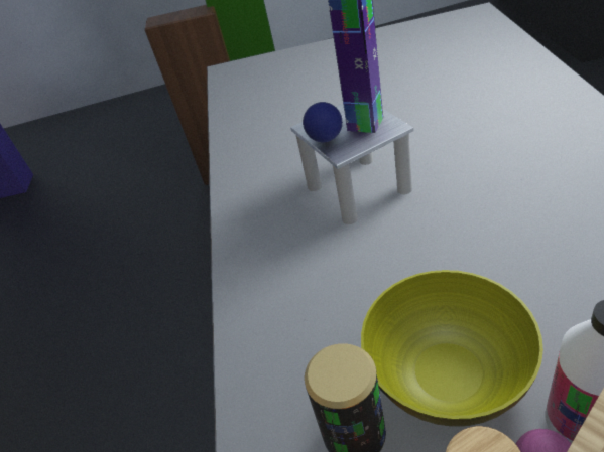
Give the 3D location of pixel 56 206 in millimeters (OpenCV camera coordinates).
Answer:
(-938, -75, 2078)

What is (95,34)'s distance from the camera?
8.203 ft

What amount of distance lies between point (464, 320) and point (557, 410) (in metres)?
0.147

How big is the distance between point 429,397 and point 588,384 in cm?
17.7

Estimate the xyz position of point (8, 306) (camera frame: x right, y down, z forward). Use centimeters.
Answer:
(-92.2, 25.3, 171.4)

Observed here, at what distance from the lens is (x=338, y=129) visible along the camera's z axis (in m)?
0.740

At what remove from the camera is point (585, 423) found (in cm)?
23.0

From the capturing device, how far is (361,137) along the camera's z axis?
2.489ft

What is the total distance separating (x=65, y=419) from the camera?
1368 mm

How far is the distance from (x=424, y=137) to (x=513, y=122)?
6.19 inches

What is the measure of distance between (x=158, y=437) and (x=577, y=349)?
3.581 ft

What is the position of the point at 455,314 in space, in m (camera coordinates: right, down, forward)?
(0.181, 0.104, 0.623)

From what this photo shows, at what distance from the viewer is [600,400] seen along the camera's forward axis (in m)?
0.236

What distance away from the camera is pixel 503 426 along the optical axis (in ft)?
1.768

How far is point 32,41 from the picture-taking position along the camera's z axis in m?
2.457

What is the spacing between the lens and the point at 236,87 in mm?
1205
